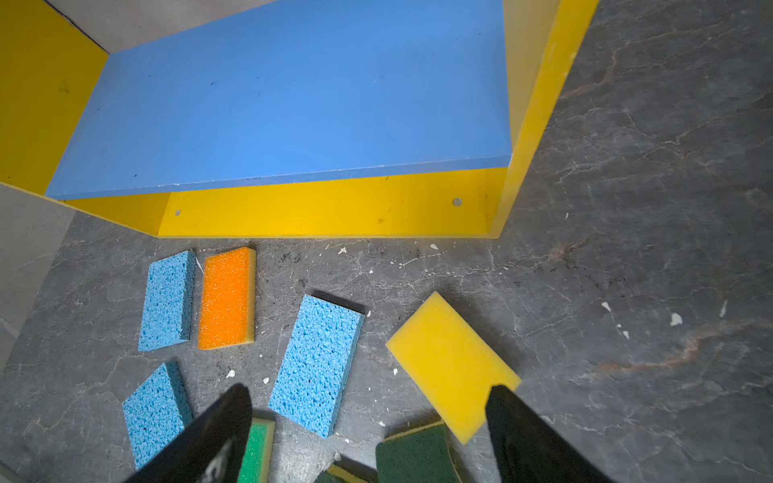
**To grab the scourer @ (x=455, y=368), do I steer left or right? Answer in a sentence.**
The lateral correction needed for the scourer @ (x=455, y=368) is to the right.

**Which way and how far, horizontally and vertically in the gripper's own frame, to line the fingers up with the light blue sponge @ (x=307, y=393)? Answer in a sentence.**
In the end effector's frame, pointing the fingers straight at the light blue sponge @ (x=307, y=393) calls for a shift of 0.063 m to the left and 0.176 m down.

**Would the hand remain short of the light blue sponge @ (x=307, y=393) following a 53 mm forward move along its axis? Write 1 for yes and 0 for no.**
1

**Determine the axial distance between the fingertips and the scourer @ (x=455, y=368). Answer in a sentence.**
In the gripper's forward direction, the gap from the tips to the scourer @ (x=455, y=368) measures 0.104 m.

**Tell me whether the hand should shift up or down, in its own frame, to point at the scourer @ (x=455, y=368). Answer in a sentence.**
In the end effector's frame, pointing straight at the scourer @ (x=455, y=368) requires the gripper to move down.

